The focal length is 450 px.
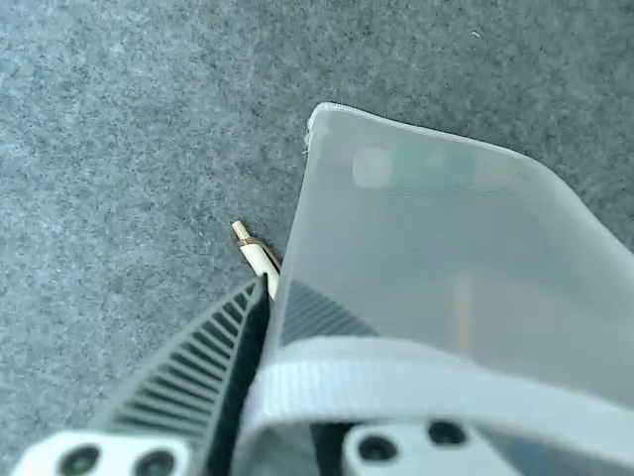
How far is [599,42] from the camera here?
0.26 meters

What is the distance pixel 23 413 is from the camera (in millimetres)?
243

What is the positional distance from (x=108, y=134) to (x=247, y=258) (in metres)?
0.10

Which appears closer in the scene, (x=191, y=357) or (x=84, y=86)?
(x=191, y=357)

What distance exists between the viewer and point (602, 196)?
0.27 metres

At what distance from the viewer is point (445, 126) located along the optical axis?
257 millimetres

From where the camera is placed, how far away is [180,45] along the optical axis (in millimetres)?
241

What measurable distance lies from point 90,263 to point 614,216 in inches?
11.80

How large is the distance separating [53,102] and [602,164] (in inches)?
12.27

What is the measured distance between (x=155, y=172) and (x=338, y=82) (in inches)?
4.43

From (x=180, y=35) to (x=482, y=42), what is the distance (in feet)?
0.56

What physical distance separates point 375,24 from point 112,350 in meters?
0.23

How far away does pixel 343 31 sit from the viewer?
24.9 cm

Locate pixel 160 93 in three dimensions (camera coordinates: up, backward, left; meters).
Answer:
(0.080, -0.241, 0.084)

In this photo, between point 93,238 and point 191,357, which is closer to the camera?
point 191,357

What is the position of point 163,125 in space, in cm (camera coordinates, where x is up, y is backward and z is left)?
(6.3, -24.2, 8.3)

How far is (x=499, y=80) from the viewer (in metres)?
0.26

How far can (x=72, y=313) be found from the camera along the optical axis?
0.24 metres

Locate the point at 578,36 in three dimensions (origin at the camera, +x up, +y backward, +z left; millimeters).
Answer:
(120, -261, -153)

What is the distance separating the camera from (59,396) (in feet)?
0.80
